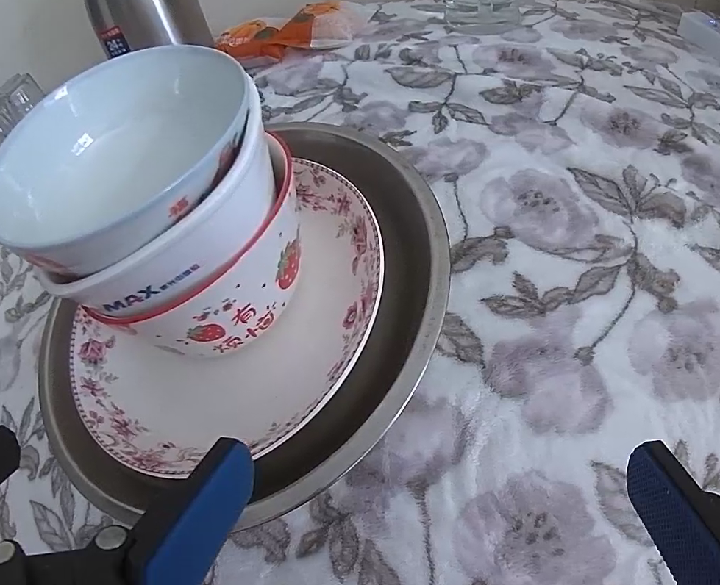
* **measured depth of the pale blue bowl at column 120, row 159:** 165mm
* **depth to the strawberry bowl at column 252, row 306:** 183mm
* **nearer the camera, the metal plate at column 421, row 262 or the white bowl at column 134, row 284:** the white bowl
